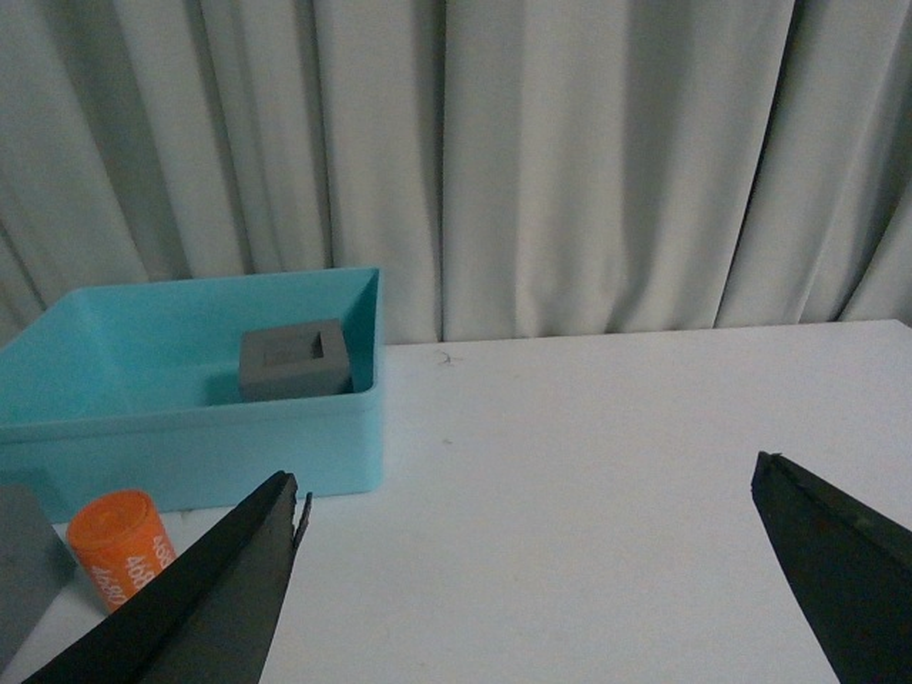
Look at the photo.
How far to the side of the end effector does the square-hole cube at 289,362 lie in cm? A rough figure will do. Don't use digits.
left by fifteen centimetres
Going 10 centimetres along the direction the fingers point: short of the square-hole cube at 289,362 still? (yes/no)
yes
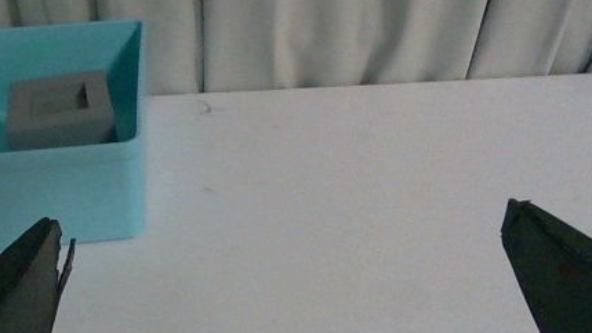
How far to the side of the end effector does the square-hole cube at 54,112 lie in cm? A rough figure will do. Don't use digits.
left by fifteen centimetres
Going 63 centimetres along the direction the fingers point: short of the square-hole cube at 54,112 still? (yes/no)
no
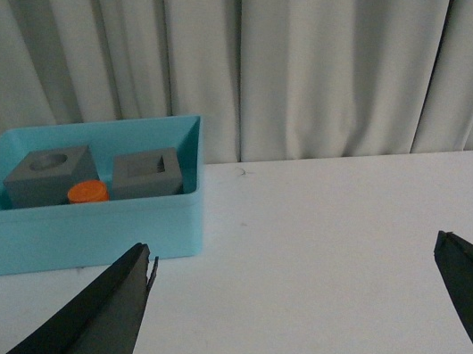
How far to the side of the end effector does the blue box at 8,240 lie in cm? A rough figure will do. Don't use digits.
left by twenty-eight centimetres
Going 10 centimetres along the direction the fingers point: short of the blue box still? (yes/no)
yes
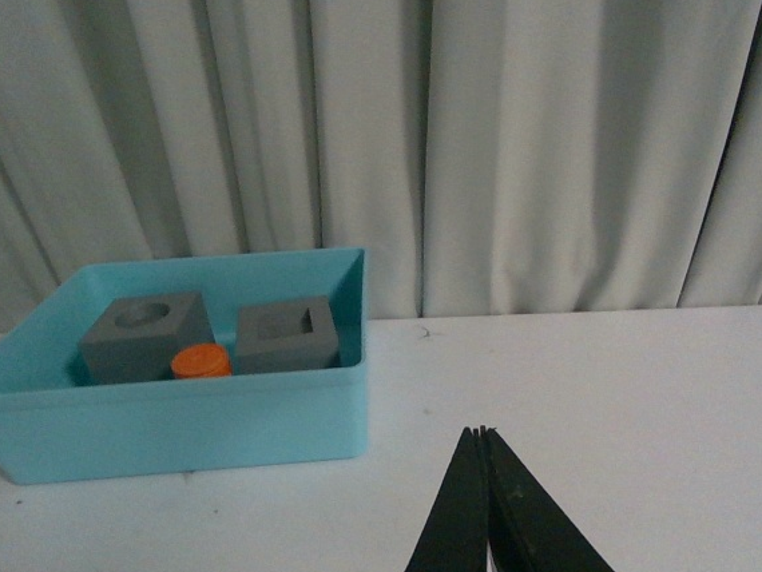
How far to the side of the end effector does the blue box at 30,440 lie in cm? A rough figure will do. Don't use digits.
left by thirty-one centimetres
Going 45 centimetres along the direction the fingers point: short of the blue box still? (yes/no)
no
